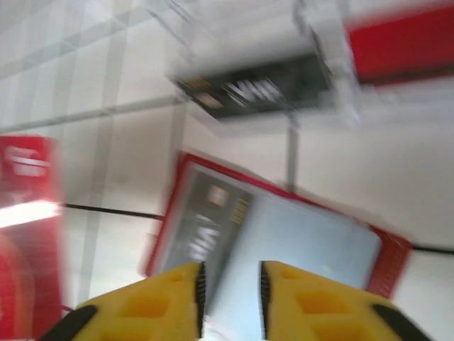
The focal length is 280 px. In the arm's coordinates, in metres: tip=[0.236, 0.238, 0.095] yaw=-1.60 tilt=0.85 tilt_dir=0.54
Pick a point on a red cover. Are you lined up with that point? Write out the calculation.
Red cover: at (396, 248)
Going straight down, the gripper lands at: (302, 260)
Offset right in the image ≈ 0.046 m
Offset up in the image ≈ 0.006 m
Image right, in the arm's axes = (cos(yaw), sin(yaw)) = (cos(-1.60), sin(-1.60)) = (-0.029, -1.000)
Image up, in the arm's axes = (-sin(yaw), cos(yaw)) = (1.000, -0.029)
Move = offset right * image right + offset up * image up = 0.046 * (-0.029, -1.000) + 0.006 * (1.000, -0.029) = (0.005, -0.046) m
Target = tip + move = (0.236, 0.238) + (0.005, -0.046) = (0.241, 0.192) m
Length of the move = sqrt(0.005^2 + (-0.046)^2) = 0.046 m
Lined up (within 0.02 m)? 0.046 >= 0.02, so no
